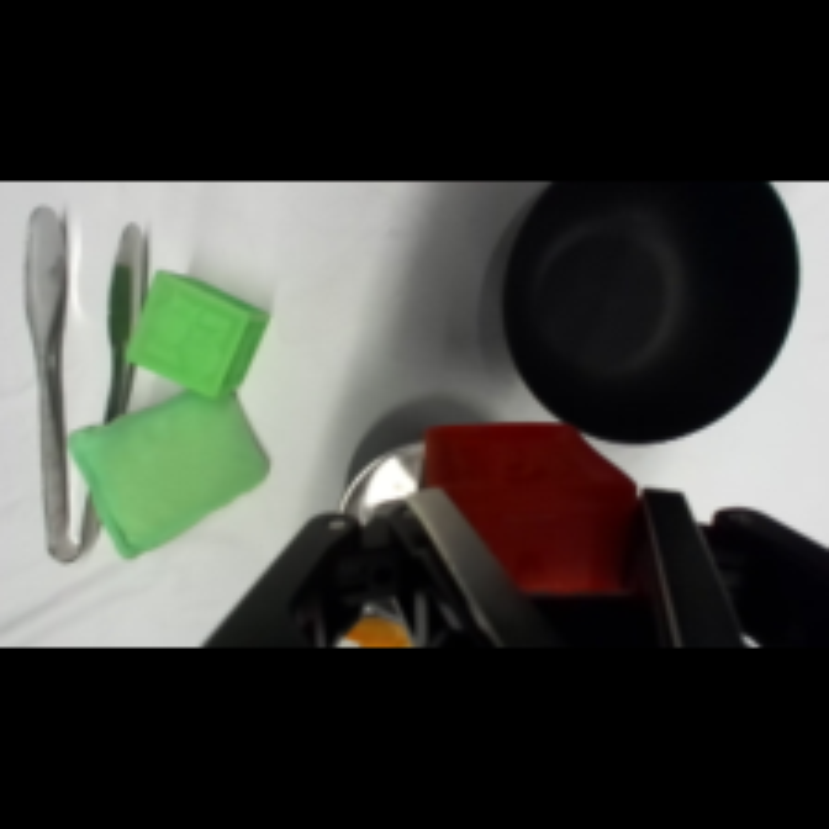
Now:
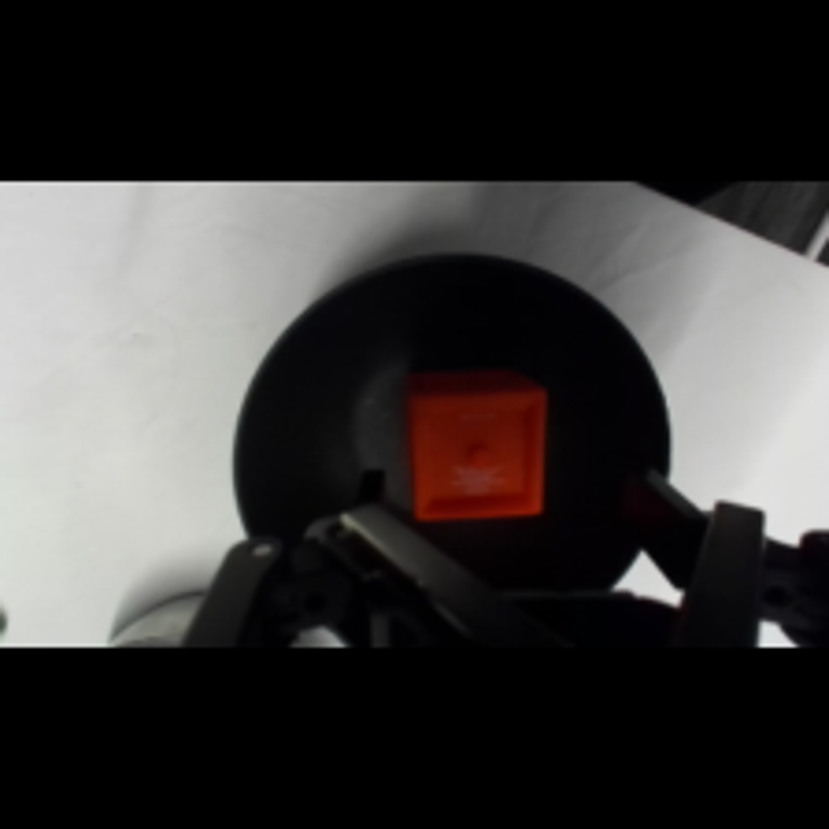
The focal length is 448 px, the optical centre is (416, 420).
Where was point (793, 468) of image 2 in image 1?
out of view
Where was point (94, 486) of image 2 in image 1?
[348, 349]
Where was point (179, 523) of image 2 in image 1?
[407, 378]
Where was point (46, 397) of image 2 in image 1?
[323, 279]
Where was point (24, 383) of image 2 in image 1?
[309, 268]
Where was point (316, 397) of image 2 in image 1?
[524, 265]
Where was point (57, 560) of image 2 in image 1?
[315, 410]
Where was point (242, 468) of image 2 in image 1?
[504, 291]
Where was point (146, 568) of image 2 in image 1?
[379, 415]
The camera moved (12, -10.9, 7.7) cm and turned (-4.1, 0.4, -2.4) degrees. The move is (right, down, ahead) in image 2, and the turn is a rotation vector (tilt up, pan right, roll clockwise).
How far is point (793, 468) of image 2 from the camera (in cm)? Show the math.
Match in image 1: out of view, so can't triangulate
Estimated depth ≈ 25.4 cm
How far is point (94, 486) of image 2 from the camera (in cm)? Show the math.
Match in image 1: (348, 349)
Lens distortion: small
Corrected for the turn = (348, 349) rotated by (4.1, -0.4, 2.4) degrees = (348, 313)
Disparity in x = 348 - 94 = 254 px
Pixels from centre = 348 - 416 = -68 px
Depth = (focal length * move right - pixels from centre * move ahead) / disparity = (448 * 12 - (-68) * 7.7) / 254 = (5376 - (-523.6)) / 254 = 5899.6 / 254 = 23.2 cm
